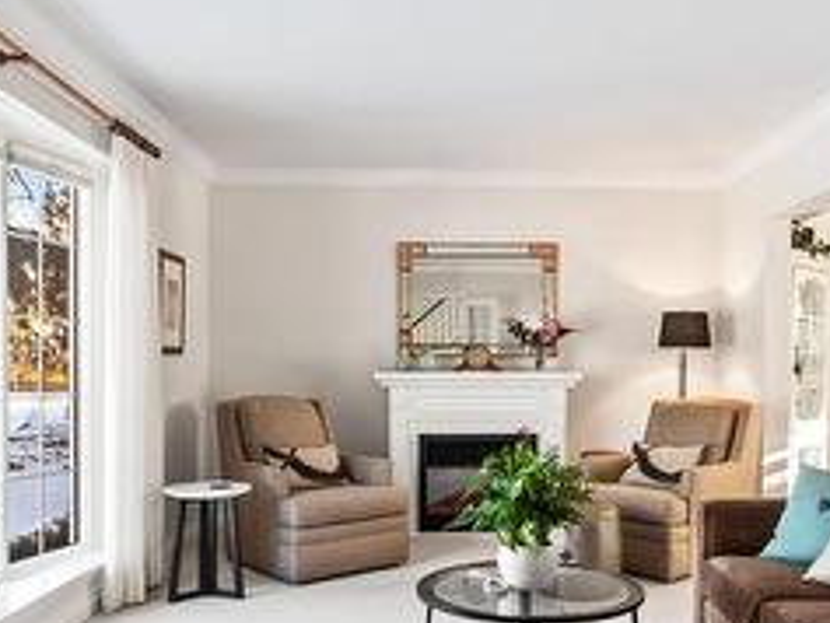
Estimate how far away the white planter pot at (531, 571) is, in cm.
316.6
